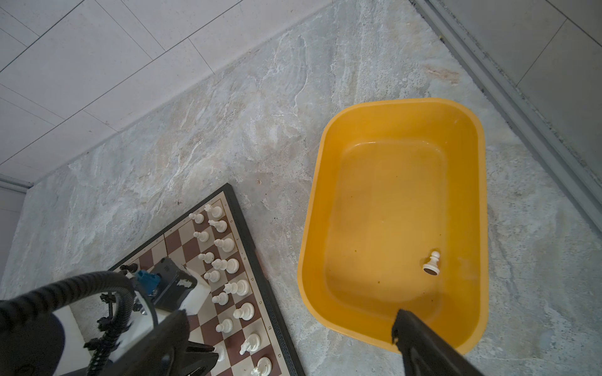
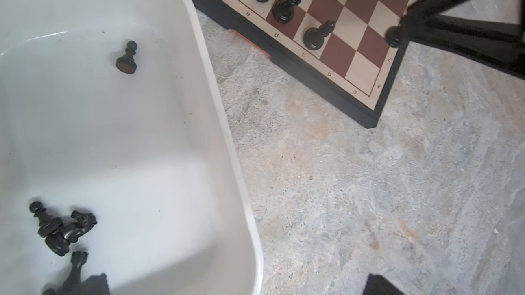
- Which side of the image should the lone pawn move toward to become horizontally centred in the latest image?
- Right
